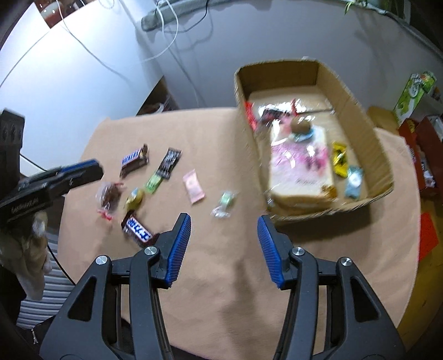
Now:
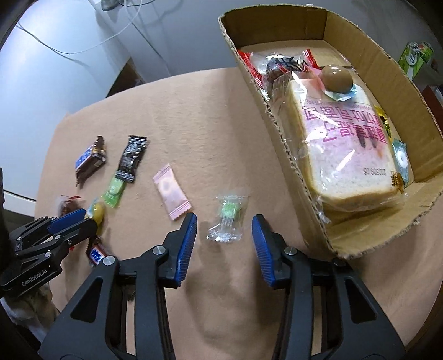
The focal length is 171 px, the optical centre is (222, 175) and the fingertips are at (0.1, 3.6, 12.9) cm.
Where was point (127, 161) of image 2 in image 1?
[166, 164]
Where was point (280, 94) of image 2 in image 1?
[265, 134]
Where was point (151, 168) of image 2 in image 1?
[181, 171]
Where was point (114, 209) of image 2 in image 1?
[151, 194]
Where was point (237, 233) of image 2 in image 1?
[229, 212]
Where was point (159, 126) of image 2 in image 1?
[189, 144]
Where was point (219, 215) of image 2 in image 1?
[219, 202]
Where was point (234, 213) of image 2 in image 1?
[228, 201]
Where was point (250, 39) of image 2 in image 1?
[258, 87]
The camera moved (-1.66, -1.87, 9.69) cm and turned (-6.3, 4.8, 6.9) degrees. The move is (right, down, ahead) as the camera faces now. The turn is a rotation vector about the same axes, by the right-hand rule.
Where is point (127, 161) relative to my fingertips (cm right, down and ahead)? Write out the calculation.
Same point in image 1: (166, 164)
Lens distortion: too large to triangulate
Depth ~ 16.1 cm
Right of the camera ~ -10.1 cm
Down from the camera ~ -1.5 cm
Offset = (right, down, depth) - fingertips = (-10.1, -1.5, 16.1) - (0.1, 3.6, 12.9) = (-10.2, -5.1, 3.2) cm
Between the fingers? no
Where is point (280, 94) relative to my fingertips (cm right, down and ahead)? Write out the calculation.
Same point in image 1: (265, 134)
Lens distortion: too large to triangulate
Depth ~ 12.6 cm
Right of the camera ~ 4.9 cm
Down from the camera ~ -6.7 cm
Offset = (right, down, depth) - fingertips = (4.9, -6.7, 12.6) - (0.1, 3.6, 12.9) = (4.8, -10.3, -0.3) cm
Between the fingers? no
